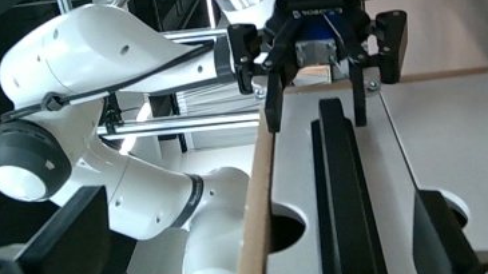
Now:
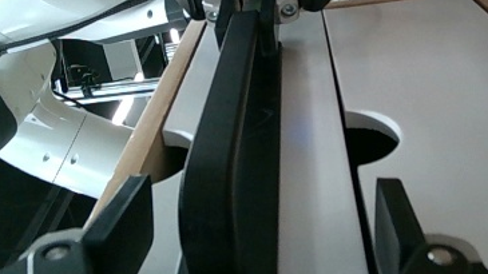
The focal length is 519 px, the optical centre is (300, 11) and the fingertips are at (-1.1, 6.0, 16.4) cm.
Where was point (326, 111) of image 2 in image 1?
[404, 188]
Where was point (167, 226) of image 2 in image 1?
out of view
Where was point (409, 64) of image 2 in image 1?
[464, 145]
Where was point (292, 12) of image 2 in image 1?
[375, 88]
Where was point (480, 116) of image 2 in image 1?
out of view
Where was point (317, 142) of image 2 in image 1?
[403, 217]
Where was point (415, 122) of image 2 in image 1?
[478, 201]
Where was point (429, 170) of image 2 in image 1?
out of view
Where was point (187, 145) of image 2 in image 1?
[298, 218]
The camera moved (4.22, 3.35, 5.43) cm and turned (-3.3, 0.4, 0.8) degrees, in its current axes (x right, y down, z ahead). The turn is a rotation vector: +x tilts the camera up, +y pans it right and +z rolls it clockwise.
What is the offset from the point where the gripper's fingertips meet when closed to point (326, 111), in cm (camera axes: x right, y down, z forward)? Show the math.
In image 1: (404, 188)
Lens distortion: small
With the camera's turn undone = (404, 188) rotated by (3.3, -0.4, -0.8) degrees = (401, 154)
Shift in x = 401 - 326 = 75 px
Pixels from centre = 401 - 300 = 101 px
Depth = (focal length * move right - pixels from centre * move ahead) / shift = (519 * 4.22 - 101 * 5.43) / 75 = (2190.18 - 548.43) / 75 = 1641.75 / 75 = 21.9 cm
Right of the camera = (x - centre x) * depth / focal length = (326 - 300) * 21.9 / 519 = 1.1 cm
Down from the camera = (y - centre y) * depth / focal length = (111 - 11) * 21.9 / 519 = 4.2 cm
From the fingertips = (right, down, depth) - fingertips = (1.1, 4.2, 21.9) - (-1.1, 6.0, 16.4) = (2.2, -1.8, 5.5) cm
Between the fingers? no
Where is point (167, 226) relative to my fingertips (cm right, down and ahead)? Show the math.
In image 1: out of view, so can't triangulate
Depth: about 16.4 cm
Right of the camera = (x - centre x) * depth / focal length = (167 - 300) * 16.4 / 519 = -4.2 cm
Down from the camera = (y - centre y) * depth / focal length = (226 - 11) * 16.4 / 519 = 6.8 cm
From the fingertips = (right, down, depth) - fingertips = (-4.2, 6.8, 16.4) - (-1.1, 6.0, 16.4) = (-3.1, 0.8, 0.0) cm
Between the fingers? maybe
